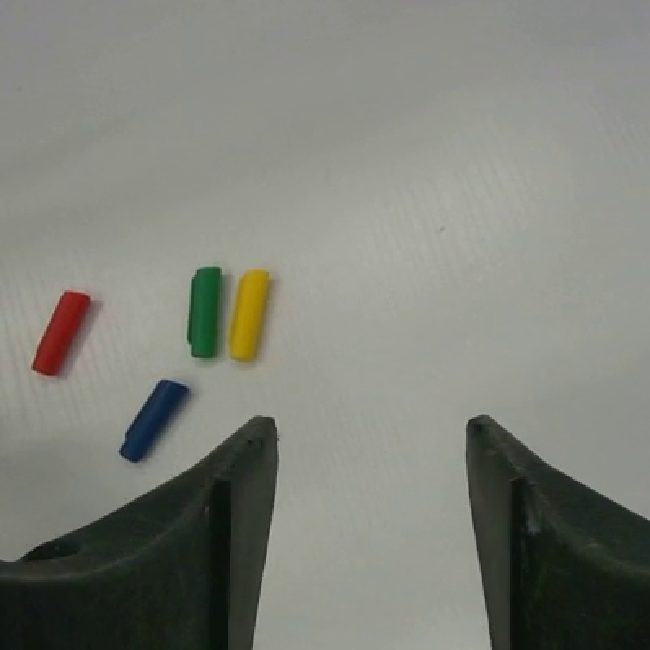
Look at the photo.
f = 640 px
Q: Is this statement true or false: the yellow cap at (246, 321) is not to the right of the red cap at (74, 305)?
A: false
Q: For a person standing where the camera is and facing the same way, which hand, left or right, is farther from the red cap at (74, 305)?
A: right
